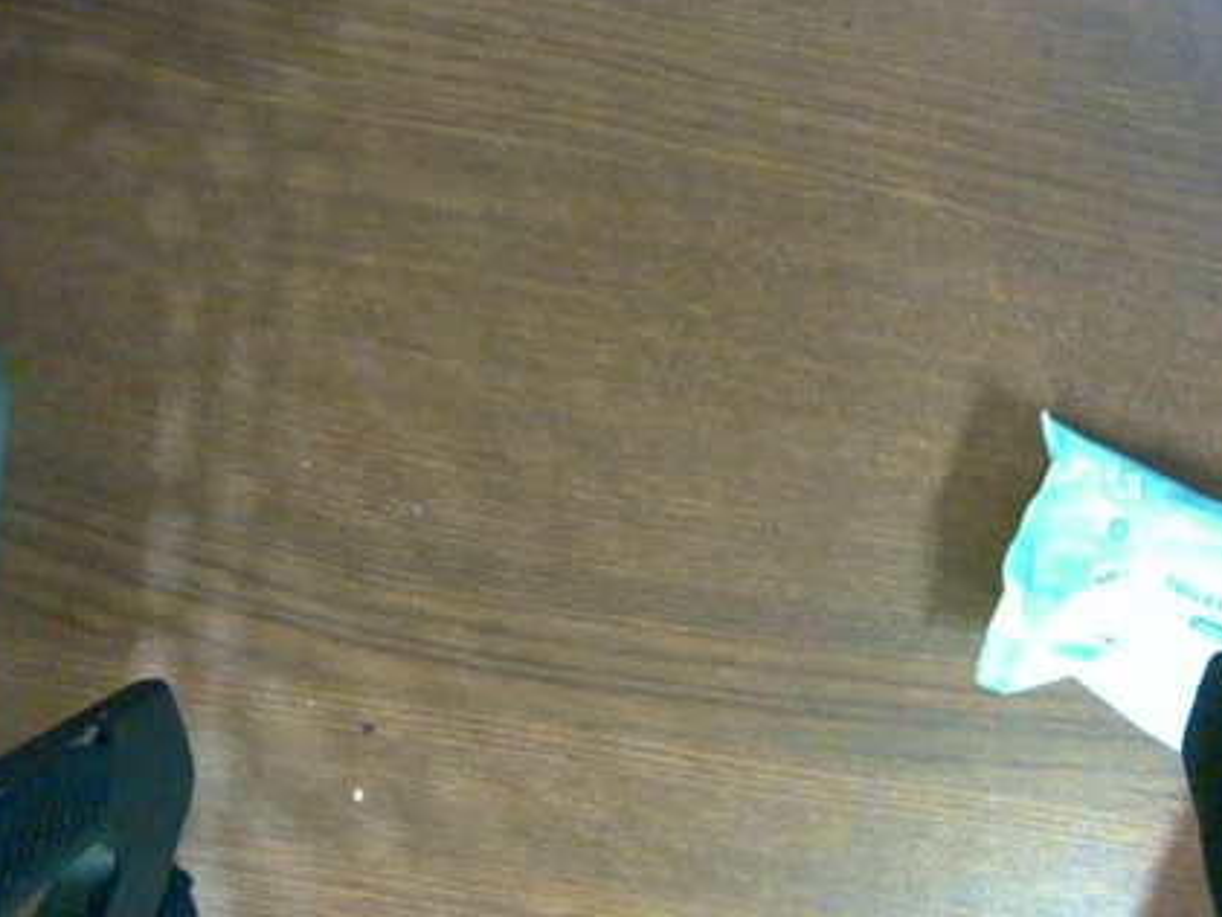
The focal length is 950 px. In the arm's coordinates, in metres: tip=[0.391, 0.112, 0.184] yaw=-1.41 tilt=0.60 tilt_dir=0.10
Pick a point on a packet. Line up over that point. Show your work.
Packet: pixel (1159, 578)
Going straight down, the gripper lands at: (632, 600)
Gap right in the picture ≈ 0.147 m
Gap up in the picture ≈ 0.009 m
Picture right, in the arm's axes = (cos(yaw), sin(yaw)) = (cos(-1.41), sin(-1.41)) = (0.160, -0.987)
Picture up, in the arm's axes = (-sin(yaw), cos(yaw)) = (0.987, 0.160)
Move = gap right × picture right + gap up × picture up = 0.147 × (0.160, -0.987) + 0.009 × (0.987, 0.160) = (0.032, -0.144) m
Goal = tip + move = (0.391, 0.112) + (0.032, -0.144) = (0.423, -0.032) m
Length of the move = √(0.032² + (-0.144)²) = 0.148 m
Lined up before the move (within 0.02 m)? 0.148 ≥ 0.02, so no
